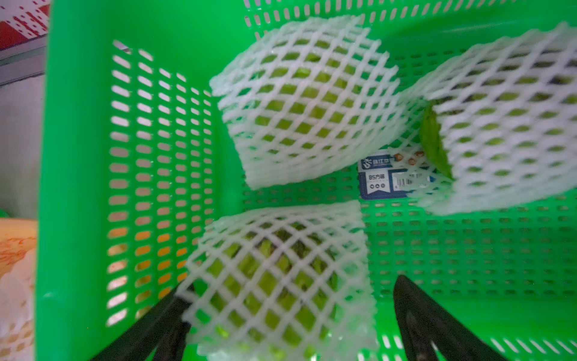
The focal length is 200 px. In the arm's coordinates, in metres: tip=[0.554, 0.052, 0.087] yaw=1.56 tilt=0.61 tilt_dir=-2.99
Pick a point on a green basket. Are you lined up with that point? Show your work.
Green basket: pixel (143, 173)
Where the gripper would land if it went straight down: (300, 259)
Error right in the picture ≈ -0.086 m
Error up in the picture ≈ 0.054 m
Picture right, in the arm's axes = (cos(yaw), sin(yaw)) = (cos(1.56), sin(1.56)) = (0.011, 1.000)
Picture up, in the arm's axes = (-sin(yaw), cos(yaw)) = (-1.000, 0.011)
Move = error right · picture right + error up · picture up = -0.086 · (0.011, 1.000) + 0.054 · (-1.000, 0.011) = (-0.055, -0.085) m
Target = tip + move = (0.554, 0.052) + (-0.055, -0.085) = (0.499, -0.033) m
Distance to move = √((-0.055)² + (-0.085)²) = 0.101 m
Lined up (within 0.02 m)? 0.101 ≥ 0.02, so no
